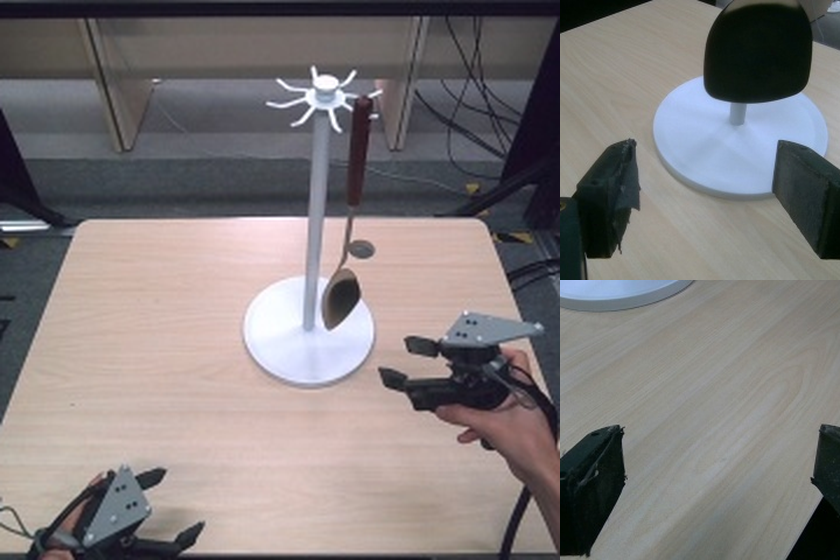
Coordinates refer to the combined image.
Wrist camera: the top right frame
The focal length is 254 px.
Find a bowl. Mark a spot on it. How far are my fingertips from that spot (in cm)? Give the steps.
Where the fingertips would meet: pixel (701, 159), depth ≈ 11.2 cm
Bowl: pixel (757, 50), depth ≈ 17.7 cm
Forward = object depth - fingertip depth = 17.7 - 11.2 = 6.5 cm
Right of the fingertips ≈ 4.4 cm
Down from the fingertips ≈ -7.1 cm
Straight-line distance = √(forward² + right² + down²) = √(6.5² + 4.4² + (-7.1)²) = 10.6 cm
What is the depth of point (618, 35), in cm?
51.3
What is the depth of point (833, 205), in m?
0.068
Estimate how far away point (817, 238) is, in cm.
7.4
